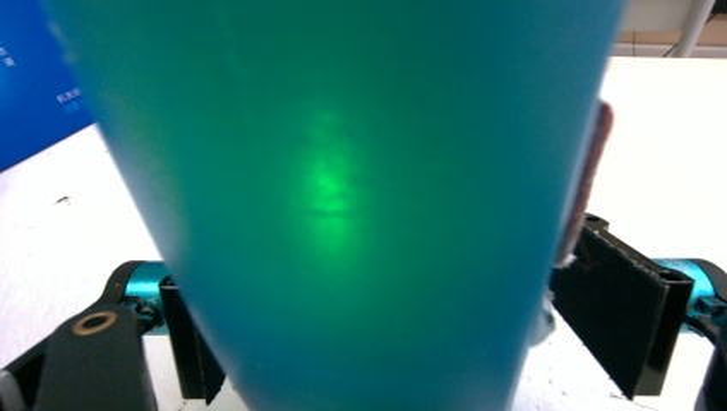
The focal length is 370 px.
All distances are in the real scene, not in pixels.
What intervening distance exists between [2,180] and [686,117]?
465mm

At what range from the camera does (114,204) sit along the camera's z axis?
0.229 metres

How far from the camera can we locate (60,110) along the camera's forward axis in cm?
30.2

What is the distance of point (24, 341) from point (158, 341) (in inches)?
2.56

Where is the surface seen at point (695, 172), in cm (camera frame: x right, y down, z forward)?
(17.3, -1.7, 19.3)

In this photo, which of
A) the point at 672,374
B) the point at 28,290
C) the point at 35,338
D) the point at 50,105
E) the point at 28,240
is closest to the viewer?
the point at 672,374

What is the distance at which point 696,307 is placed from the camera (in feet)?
0.217

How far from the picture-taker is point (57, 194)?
0.245m

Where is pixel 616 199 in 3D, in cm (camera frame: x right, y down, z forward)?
(12.6, -0.3, 18.4)

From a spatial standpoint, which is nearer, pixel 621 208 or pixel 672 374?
pixel 672 374

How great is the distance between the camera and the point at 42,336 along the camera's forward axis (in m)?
0.160

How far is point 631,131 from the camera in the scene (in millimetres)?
228

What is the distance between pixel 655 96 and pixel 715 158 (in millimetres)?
76

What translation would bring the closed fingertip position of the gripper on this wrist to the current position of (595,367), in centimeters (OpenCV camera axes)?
(7.0, 4.9, 1.3)

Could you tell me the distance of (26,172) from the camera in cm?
27.3

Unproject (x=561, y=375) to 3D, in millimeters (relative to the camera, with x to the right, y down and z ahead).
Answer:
(67, 58, 124)

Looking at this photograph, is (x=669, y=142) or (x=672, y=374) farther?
(x=669, y=142)

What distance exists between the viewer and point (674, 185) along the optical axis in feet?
0.613

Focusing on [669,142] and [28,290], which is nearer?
[28,290]

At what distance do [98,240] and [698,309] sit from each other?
0.814 feet

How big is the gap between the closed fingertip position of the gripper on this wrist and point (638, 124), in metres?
0.211

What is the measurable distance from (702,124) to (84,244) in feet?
1.202

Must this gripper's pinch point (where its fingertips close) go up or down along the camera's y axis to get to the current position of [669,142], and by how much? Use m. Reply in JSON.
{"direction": "up", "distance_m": 0.042}

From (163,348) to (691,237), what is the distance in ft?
0.742

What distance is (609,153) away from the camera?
0.213 metres

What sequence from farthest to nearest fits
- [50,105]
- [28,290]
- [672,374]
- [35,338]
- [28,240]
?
1. [50,105]
2. [28,240]
3. [28,290]
4. [35,338]
5. [672,374]

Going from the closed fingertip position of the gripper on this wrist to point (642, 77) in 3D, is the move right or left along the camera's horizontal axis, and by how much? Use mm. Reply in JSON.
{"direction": "right", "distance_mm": 202}
